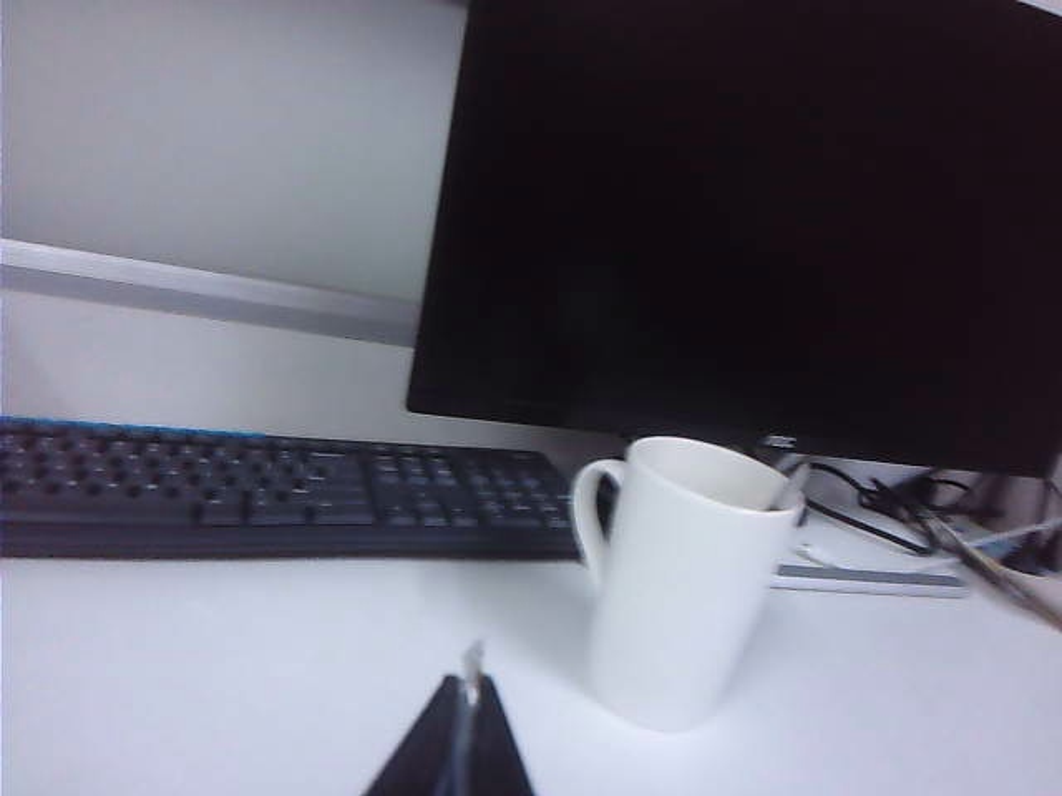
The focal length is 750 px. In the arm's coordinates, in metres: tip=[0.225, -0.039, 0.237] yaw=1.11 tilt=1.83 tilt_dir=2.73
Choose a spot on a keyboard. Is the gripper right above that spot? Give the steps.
Keyboard: at (284, 495)
Spot straight below the gripper: below the picture
Offset right in the picture ≈ -0.116 m
Offset up in the picture ≈ 0.326 m
Picture right, in the arm's axes = (cos(yaw), sin(yaw)) = (cos(1.11), sin(1.11)) = (0.445, 0.896)
Picture up, in the arm's axes = (-sin(yaw), cos(yaw)) = (-0.896, 0.445)
Move = offset right * picture right + offset up * picture up = -0.116 * (0.445, 0.896) + 0.326 * (-0.896, 0.445) = (-0.344, 0.041) m
Target = tip + move = (0.225, -0.039) + (-0.344, 0.041) = (-0.119, 0.002) m
Distance to move = sqrt((-0.344)^2 + 0.041^2) = 0.346 m
Lined up (within 0.02 m)? 0.346 >= 0.02, so no
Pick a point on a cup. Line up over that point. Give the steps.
Cup: at (681, 581)
Spot straight below the gripper: below the picture
Offset right in the picture ≈ 0.087 m
Offset up in the picture ≈ 0.214 m
Picture right, in the arm's axes = (cos(yaw), sin(yaw)) = (cos(1.11), sin(1.11)) = (0.445, 0.896)
Picture up, in the arm's axes = (-sin(yaw), cos(yaw)) = (-0.896, 0.445)
Move = offset right * picture right + offset up * picture up = 0.087 * (0.445, 0.896) + 0.214 * (-0.896, 0.445) = (-0.153, 0.173) m
Target = tip + move = (0.225, -0.039) + (-0.153, 0.173) = (0.072, 0.134) m
Distance to move = sqrt((-0.153)^2 + 0.173^2) = 0.231 m
Lined up before the move (within 0.02 m)? 0.231 >= 0.02, so no
